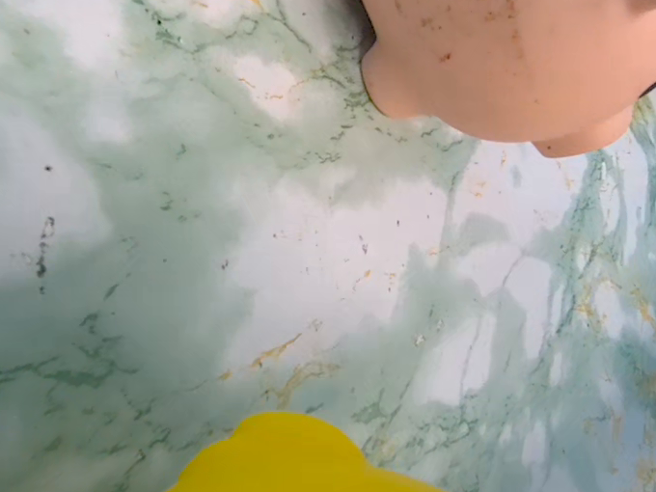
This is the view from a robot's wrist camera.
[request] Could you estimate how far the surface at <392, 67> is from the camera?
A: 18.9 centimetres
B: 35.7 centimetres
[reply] A
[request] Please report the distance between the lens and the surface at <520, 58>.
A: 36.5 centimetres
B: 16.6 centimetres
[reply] B
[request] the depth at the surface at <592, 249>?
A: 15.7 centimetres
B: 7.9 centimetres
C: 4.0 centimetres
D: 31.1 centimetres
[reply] D
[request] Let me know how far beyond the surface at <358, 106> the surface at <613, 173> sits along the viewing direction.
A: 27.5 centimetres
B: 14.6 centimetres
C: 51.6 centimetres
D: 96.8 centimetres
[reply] B
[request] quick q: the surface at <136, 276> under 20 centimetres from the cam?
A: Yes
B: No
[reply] A
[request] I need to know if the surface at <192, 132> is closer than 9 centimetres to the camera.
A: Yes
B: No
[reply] B
